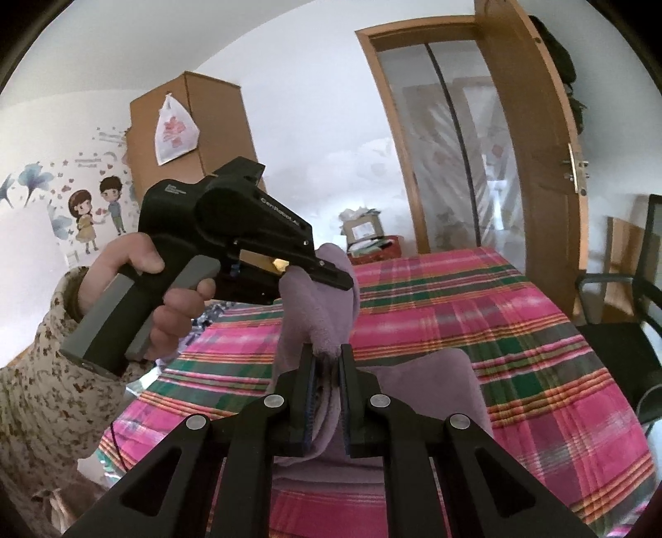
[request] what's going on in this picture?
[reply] someone's hand holds a black and grey gripper device by a soft mauve cloth, above a bed with a pink and green plaid cover, while another black gripper reaches in from the bottom.
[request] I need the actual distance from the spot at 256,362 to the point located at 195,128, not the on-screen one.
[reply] 1290 mm.
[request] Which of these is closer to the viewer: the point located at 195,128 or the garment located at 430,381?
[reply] The garment.
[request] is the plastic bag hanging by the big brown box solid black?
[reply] no, it's white with a reddish print
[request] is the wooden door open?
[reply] yes, it's open
